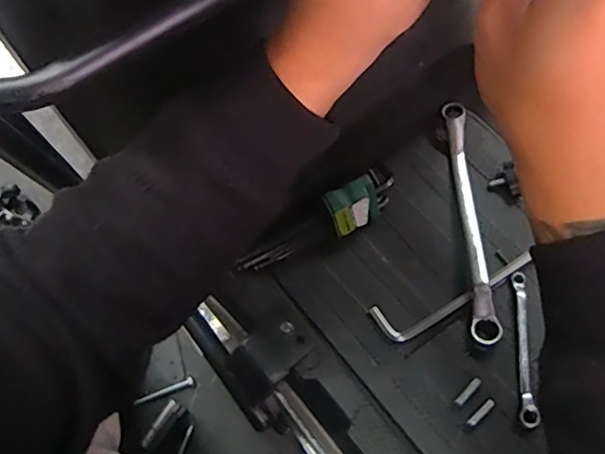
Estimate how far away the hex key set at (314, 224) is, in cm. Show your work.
Edge pixels: (236, 270), (394, 180)
Actual span across the view ~ 18.0 cm
Span in pixels = sqrt((394 - 236)**2 + (270 - 180)**2) = 182 px
Focal length ~ 580 px
Depth = focal length * actual span / span in pixels = 580 * 18.0 / 182 = 57.4 cm
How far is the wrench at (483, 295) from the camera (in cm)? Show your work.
Edge pixels: (456, 103), (489, 346)
Actual span across the view ~ 24.4 cm
Span in pixels = sqrt((489 - 456)**2 + (346 - 103)**2) = 245 px
Depth = focal length * actual span / span in pixels = 580 * 24.4 / 245 = 57.8 cm
